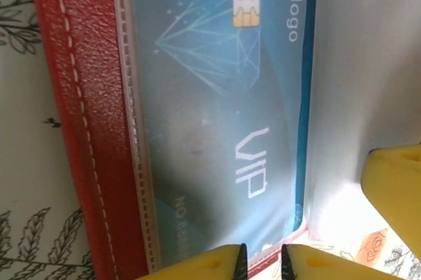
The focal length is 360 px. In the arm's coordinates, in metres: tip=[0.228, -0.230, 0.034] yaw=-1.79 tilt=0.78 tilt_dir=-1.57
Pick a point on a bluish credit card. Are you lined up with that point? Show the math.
Bluish credit card: at (208, 100)
Where the gripper would land if lowered straight down: (232, 239)
Offset right in the image: about -0.007 m
Offset up in the image: about 0.041 m
Image right, in the arm's axes = (cos(yaw), sin(yaw)) = (cos(-1.79), sin(-1.79)) = (-0.217, -0.976)
Image up, in the arm's axes = (-sin(yaw), cos(yaw)) = (0.976, -0.217)
Move = offset right * image right + offset up * image up = -0.007 * (-0.217, -0.976) + 0.041 * (0.976, -0.217) = (0.042, -0.002) m
Goal = tip + move = (0.228, -0.230) + (0.042, -0.002) = (0.270, -0.232) m
Length of the move = sqrt(0.042^2 + (-0.002)^2) = 0.042 m
Lined up (within 0.02 m)? 0.042 >= 0.02, so no
